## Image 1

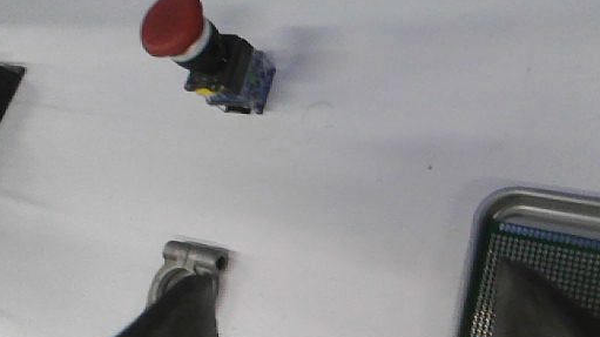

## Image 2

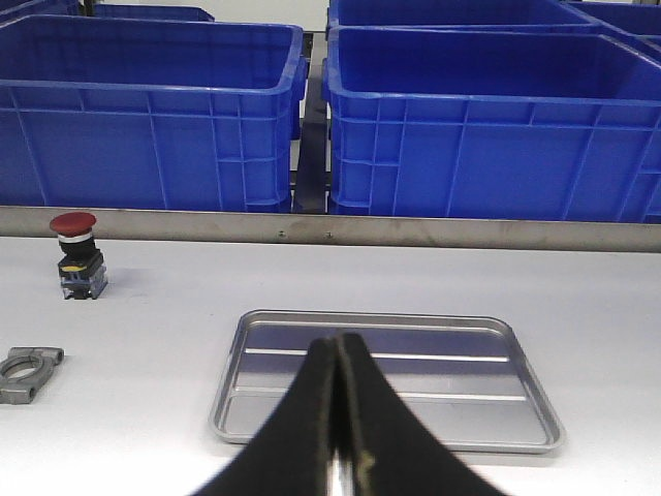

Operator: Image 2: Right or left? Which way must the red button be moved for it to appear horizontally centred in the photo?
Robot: right
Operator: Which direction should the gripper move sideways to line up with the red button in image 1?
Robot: left
